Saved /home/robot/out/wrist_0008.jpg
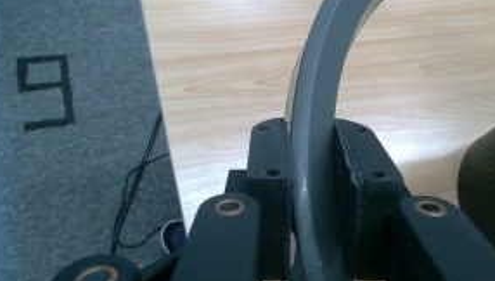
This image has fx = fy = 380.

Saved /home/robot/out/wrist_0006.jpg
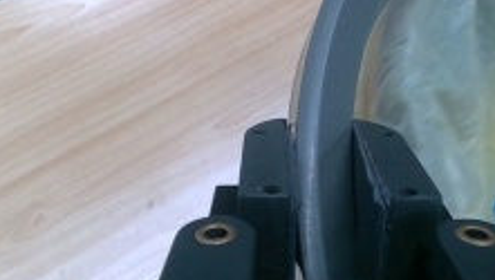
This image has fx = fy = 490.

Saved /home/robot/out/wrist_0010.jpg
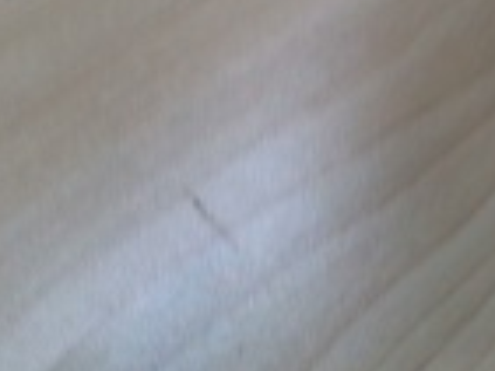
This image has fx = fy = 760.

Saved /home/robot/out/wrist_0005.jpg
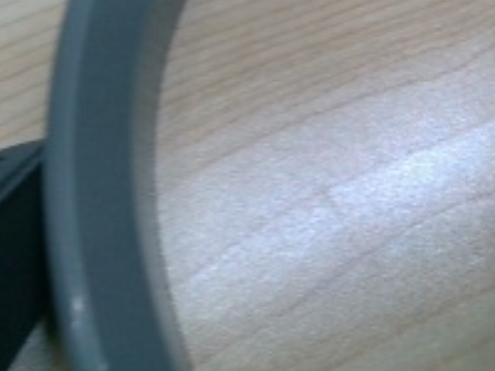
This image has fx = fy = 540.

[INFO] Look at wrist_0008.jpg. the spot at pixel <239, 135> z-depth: 395 mm
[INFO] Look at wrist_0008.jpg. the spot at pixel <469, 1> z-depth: 525 mm
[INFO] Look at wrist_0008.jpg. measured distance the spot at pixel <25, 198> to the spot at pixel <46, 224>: 82 mm
